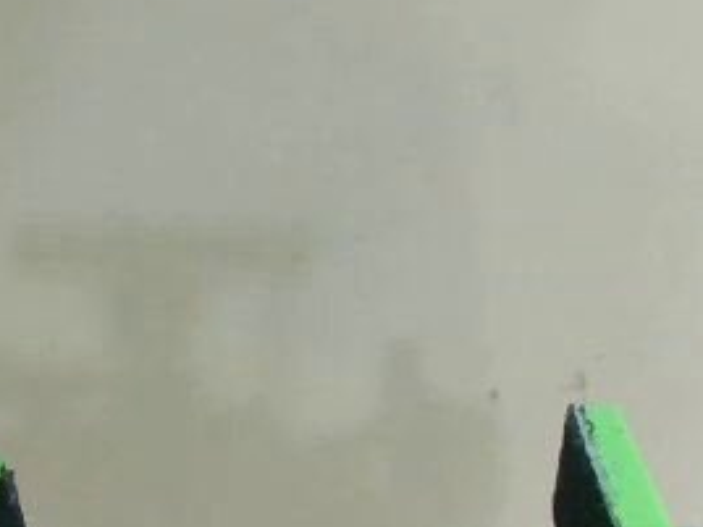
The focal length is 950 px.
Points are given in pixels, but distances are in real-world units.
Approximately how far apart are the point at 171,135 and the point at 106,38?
3.2 cm

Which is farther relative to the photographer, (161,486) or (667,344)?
(667,344)

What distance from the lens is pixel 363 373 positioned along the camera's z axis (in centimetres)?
25.3

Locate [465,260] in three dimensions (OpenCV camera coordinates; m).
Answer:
(0.032, -0.001, 0.262)

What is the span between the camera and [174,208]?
0.800 ft

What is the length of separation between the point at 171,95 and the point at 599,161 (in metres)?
0.125

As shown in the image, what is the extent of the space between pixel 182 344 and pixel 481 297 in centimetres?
8.3

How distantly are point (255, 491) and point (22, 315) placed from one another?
0.077m

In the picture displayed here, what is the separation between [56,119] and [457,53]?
113 millimetres

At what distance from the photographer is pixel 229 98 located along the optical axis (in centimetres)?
24.9

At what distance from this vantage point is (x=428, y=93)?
0.860 feet

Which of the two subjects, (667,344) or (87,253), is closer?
(87,253)

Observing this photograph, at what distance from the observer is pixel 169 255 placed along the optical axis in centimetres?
24.3

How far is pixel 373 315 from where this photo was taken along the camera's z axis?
0.255 m

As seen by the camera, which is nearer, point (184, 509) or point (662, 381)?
point (184, 509)

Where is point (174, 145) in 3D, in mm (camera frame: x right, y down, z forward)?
(-46, -31, 245)

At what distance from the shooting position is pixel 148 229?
242 mm

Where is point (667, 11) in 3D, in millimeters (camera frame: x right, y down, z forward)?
(102, -77, 282)

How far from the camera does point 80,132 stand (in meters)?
0.239

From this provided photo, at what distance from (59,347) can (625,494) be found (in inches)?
6.42

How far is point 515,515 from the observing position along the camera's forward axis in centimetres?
26.2
